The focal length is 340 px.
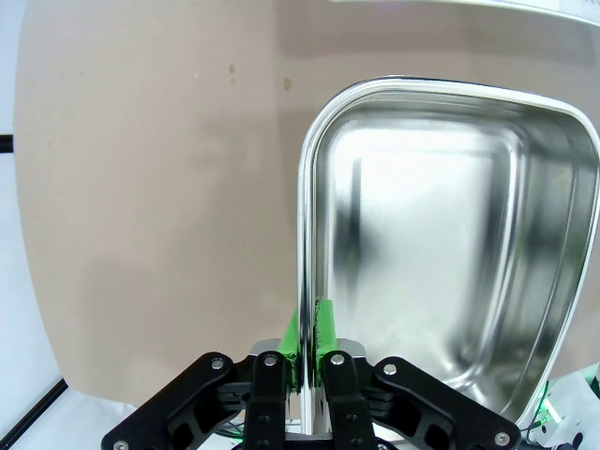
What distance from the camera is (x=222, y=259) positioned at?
0.359 metres

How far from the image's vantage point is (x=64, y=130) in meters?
0.327

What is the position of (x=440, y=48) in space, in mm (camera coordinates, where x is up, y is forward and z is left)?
(192, 304, -149)

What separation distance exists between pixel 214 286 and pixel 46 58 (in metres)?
0.367

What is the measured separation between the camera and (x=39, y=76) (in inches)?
12.22

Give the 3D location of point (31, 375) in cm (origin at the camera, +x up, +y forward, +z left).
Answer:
(-55.4, 91.3, 102.1)

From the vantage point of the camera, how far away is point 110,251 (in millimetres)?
359

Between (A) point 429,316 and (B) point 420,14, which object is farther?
(B) point 420,14

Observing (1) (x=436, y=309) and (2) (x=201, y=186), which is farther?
(2) (x=201, y=186)

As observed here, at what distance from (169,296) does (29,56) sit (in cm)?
37.7

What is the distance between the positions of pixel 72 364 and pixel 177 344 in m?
0.200

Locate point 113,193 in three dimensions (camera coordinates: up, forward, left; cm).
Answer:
(4.1, 34.4, 21.0)

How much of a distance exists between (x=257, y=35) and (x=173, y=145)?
144 millimetres

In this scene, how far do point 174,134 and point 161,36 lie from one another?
11.4 centimetres

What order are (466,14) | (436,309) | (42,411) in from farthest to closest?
(42,411) > (466,14) > (436,309)

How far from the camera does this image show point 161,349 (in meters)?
0.387

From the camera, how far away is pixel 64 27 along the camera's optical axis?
0.974 ft

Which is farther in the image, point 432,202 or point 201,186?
point 201,186

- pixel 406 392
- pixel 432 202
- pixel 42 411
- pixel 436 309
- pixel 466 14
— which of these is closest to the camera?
pixel 406 392

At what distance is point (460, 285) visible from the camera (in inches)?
8.48

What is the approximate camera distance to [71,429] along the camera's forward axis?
3.669 feet

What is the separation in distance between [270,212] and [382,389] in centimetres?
26.5

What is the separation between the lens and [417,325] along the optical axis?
224 millimetres
